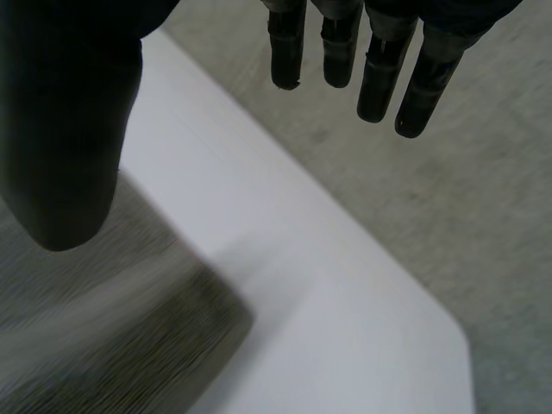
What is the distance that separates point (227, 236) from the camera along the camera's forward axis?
0.38 metres

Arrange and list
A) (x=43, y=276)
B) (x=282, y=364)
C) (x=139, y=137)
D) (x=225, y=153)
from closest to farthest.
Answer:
1. (x=43, y=276)
2. (x=282, y=364)
3. (x=139, y=137)
4. (x=225, y=153)

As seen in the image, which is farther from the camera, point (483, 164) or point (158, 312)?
point (483, 164)

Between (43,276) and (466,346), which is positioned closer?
(43,276)

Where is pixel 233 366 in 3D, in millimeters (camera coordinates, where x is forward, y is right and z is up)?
(266, -31, -128)

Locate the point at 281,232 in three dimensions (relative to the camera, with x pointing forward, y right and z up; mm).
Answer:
(452, 11, -37)

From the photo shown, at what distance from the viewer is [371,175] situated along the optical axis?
629 millimetres

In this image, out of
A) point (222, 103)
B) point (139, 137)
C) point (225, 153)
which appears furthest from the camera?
point (222, 103)

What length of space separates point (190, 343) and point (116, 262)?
8.7 cm

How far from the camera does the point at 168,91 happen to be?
0.57m

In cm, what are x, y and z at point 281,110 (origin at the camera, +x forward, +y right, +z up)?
(67.9, 1.7, 18.6)

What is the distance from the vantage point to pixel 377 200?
63.4cm

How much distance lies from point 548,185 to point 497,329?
26.1cm

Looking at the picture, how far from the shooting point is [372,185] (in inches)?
24.88

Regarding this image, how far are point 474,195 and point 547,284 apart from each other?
180 millimetres

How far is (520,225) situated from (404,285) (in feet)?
0.68

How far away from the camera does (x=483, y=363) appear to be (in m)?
0.61

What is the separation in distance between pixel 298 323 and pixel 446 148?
1.320ft

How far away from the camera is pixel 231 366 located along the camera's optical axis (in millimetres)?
265

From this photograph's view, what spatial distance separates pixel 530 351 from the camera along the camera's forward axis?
1.885ft

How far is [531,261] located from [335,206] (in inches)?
12.97

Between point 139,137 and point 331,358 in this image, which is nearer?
point 331,358

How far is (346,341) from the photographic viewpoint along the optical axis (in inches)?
14.73
